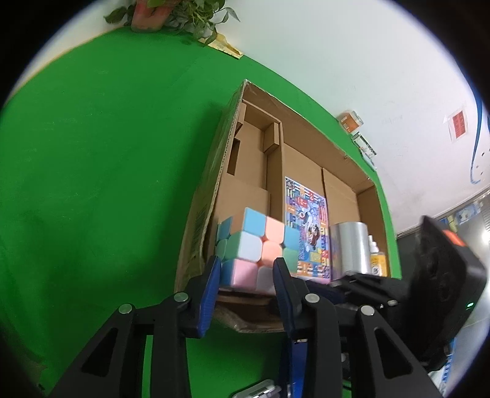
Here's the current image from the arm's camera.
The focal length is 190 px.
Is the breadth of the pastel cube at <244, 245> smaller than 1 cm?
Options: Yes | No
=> No
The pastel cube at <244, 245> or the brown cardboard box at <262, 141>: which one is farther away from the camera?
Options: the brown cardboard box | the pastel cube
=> the brown cardboard box
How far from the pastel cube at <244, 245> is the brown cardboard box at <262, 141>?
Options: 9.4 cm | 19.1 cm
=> 19.1 cm
